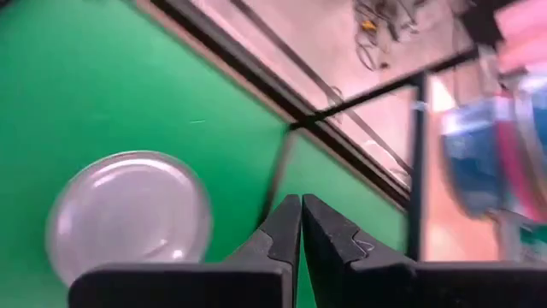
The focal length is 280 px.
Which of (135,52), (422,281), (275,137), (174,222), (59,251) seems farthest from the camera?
(275,137)

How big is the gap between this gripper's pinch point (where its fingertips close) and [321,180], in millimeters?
212

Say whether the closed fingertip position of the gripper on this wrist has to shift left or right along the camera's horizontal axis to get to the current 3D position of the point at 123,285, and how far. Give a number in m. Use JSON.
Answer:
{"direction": "left", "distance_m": 0.030}

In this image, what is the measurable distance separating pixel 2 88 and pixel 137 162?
86 mm

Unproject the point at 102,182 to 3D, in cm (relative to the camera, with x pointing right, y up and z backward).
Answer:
(-9.7, -1.5, -15.4)

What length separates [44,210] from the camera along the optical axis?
0.522 ft

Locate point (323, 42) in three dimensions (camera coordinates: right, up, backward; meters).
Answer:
(0.320, 0.768, -1.854)

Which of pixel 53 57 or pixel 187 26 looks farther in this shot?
pixel 187 26

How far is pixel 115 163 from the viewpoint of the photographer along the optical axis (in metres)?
0.160

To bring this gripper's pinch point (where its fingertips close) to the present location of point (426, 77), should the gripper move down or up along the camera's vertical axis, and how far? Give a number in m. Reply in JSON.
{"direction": "up", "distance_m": 0.073}

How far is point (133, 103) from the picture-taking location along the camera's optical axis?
0.204 meters

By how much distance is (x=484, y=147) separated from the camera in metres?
0.160

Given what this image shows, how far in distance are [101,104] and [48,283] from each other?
0.113 meters

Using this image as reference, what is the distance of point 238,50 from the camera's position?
26.2 cm

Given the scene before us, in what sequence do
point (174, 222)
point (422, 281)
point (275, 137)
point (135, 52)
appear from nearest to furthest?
point (422, 281) → point (174, 222) → point (135, 52) → point (275, 137)

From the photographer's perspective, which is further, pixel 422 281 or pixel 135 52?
pixel 135 52

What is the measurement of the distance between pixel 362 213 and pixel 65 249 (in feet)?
1.001

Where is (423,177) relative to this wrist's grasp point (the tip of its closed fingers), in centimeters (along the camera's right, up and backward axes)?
(7.2, 0.7, -4.4)

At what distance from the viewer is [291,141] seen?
298 millimetres

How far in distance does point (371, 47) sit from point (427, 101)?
7.721ft

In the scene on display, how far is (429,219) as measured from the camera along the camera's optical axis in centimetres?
14.7

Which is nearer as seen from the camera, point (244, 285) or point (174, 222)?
point (244, 285)

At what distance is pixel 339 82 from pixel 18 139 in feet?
6.159

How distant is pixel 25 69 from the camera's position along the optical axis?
167 millimetres

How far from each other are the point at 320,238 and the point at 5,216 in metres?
0.175

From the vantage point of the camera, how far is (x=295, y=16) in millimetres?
1716

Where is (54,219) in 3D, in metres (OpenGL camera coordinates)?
(-0.114, -0.032, -0.140)
